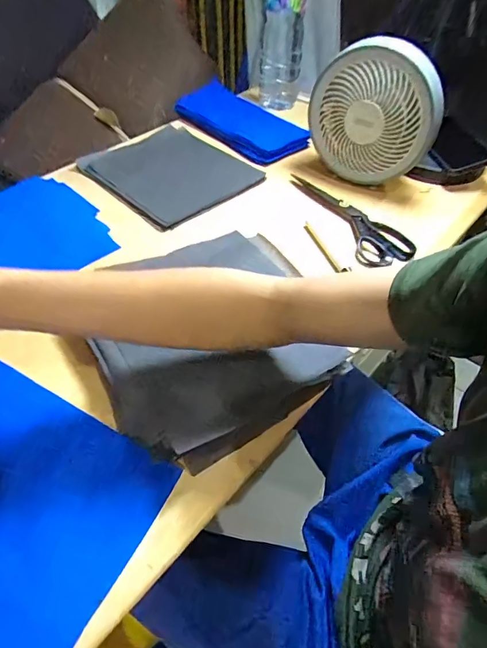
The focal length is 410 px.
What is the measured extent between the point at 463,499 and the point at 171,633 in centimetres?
37.9

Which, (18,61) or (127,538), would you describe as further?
(18,61)

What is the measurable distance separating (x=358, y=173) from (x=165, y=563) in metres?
0.606

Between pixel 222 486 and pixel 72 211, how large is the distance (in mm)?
440

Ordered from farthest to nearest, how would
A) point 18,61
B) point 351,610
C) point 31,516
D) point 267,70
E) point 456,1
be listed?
1. point 18,61
2. point 267,70
3. point 456,1
4. point 351,610
5. point 31,516

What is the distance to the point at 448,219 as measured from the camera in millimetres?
644

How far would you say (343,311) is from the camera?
1.029ft

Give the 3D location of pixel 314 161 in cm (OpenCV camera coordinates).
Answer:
(12.3, -27.9, 70.4)

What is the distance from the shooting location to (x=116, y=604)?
306mm

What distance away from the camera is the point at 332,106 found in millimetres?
615

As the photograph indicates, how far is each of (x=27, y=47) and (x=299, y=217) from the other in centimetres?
99.4

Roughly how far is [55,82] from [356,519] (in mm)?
1013

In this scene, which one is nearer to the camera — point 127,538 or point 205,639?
point 127,538

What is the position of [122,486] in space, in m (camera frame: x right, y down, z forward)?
(-0.105, 0.141, 0.355)

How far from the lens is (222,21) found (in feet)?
4.443

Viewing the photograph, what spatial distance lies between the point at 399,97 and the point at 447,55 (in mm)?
196

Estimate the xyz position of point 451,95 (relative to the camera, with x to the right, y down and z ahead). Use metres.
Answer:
(0.370, -0.407, 0.729)

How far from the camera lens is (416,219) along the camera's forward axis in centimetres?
63.4

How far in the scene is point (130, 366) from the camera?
400 millimetres

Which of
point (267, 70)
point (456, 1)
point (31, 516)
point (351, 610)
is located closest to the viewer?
point (31, 516)

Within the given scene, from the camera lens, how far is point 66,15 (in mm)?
1107

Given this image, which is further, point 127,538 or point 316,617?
point 316,617

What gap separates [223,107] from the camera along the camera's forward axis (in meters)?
0.871
